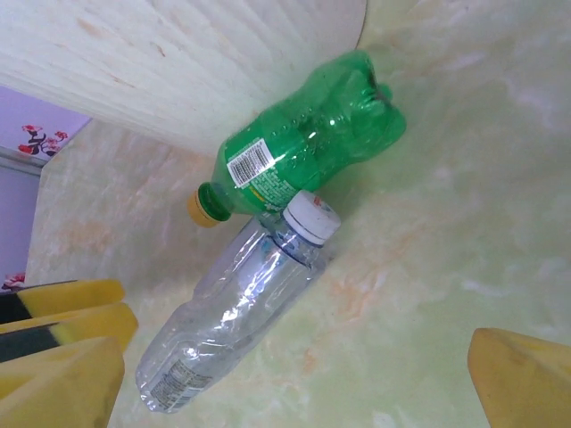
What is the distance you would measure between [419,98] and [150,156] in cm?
30.7

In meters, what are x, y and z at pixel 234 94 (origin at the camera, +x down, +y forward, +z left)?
(-0.075, 0.216, 0.034)

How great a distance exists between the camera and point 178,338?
0.731 feet

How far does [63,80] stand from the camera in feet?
0.586

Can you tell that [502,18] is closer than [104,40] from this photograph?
No

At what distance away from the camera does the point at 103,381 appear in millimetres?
86

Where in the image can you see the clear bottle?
[240, 304]

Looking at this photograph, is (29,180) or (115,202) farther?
(29,180)

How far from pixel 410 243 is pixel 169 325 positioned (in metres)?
0.163

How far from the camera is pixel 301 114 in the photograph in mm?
194

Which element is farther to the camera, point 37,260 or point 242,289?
point 37,260

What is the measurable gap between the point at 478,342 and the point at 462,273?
3.90 inches

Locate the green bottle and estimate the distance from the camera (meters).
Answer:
(304, 152), 0.197 meters

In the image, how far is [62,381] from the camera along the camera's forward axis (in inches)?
2.82

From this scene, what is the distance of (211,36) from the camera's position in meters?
0.178

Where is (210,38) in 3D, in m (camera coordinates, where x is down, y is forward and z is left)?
(-0.091, 0.179, 0.041)

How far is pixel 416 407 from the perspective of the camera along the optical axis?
0.580 feet

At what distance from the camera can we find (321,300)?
0.224m

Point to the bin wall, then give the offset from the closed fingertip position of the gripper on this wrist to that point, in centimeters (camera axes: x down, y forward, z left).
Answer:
[178,62], offset (-11.7, 9.0, 6.0)

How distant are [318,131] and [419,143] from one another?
0.211 ft
